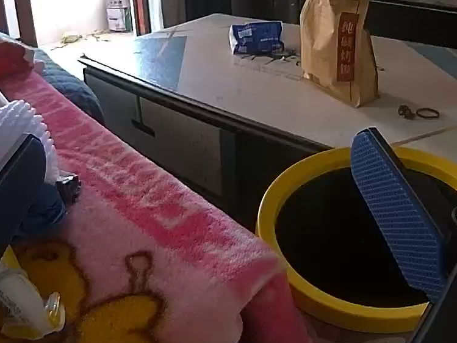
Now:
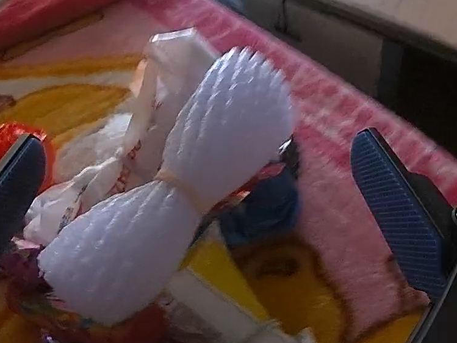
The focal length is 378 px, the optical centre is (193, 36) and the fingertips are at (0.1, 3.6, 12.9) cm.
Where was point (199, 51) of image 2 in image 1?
out of view
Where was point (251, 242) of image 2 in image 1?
[31, 238]
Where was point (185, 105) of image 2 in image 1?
out of view
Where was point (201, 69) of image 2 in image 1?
out of view
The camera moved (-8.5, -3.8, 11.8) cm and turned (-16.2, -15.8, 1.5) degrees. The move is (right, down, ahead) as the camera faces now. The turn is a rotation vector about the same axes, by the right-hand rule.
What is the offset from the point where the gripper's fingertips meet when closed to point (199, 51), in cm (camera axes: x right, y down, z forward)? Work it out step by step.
Same point in image 1: out of view, so can't triangulate
Depth ≈ 20.6 cm
Right of the camera = (x - centre x) · depth / focal length = (199 - 193) · 20.6 / 378 = 0.3 cm
Down from the camera = (y - centre y) · depth / focal length = (51 - 36) · 20.6 / 378 = 0.8 cm
From the fingertips = (right, down, depth) - fingertips = (0.3, 0.8, 20.6) - (0.1, 3.6, 12.9) = (0.2, -2.8, 7.7) cm
Is that point where the fingertips would close? no
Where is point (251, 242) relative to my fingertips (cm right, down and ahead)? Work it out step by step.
Same point in image 1: (31, 238)
Lens distortion: too large to triangulate
Depth ≈ 20.4 cm
Right of the camera ≈ 3.5 cm
Down from the camera ≈ 12.6 cm
From the fingertips = (right, down, depth) - fingertips = (3.5, 12.6, 20.4) - (0.1, 3.6, 12.9) = (3.4, 9.0, 7.5) cm
Is that point where the fingertips would close? no
